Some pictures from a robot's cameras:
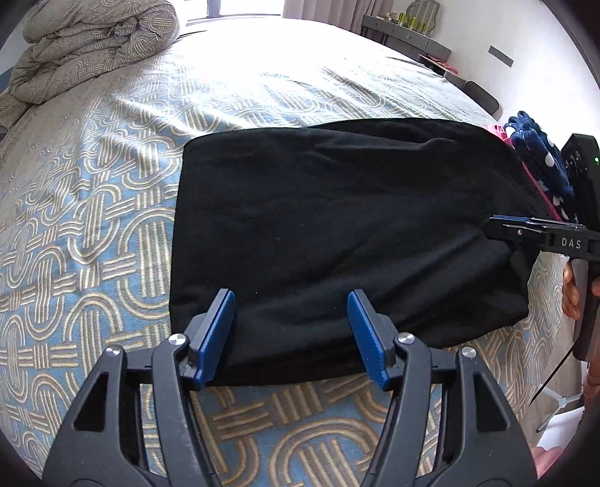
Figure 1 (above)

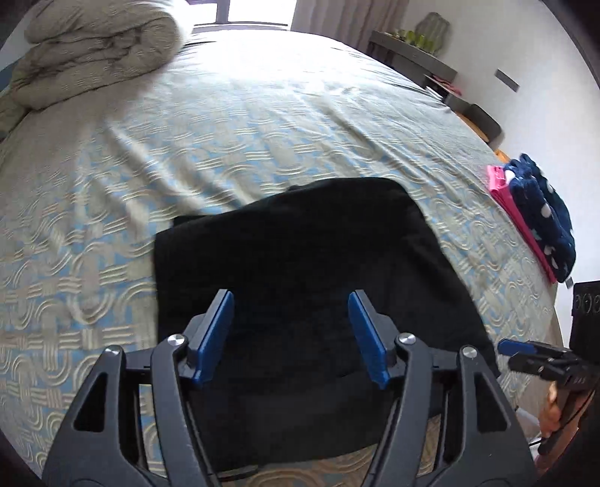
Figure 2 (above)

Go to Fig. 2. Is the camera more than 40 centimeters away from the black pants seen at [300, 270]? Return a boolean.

False

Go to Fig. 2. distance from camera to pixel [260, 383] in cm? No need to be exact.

14 centimeters.

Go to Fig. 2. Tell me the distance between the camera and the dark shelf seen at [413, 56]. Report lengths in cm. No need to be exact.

138 centimeters.

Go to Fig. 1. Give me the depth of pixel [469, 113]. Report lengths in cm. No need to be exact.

41 centimeters.

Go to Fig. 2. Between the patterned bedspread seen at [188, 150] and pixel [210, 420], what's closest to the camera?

Pixel [210, 420].

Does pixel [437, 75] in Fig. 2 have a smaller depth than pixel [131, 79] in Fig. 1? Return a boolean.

False

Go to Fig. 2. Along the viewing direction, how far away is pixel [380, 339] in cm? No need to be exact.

7 centimeters.

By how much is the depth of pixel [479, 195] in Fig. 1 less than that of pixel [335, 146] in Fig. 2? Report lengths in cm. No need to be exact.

13 centimeters.

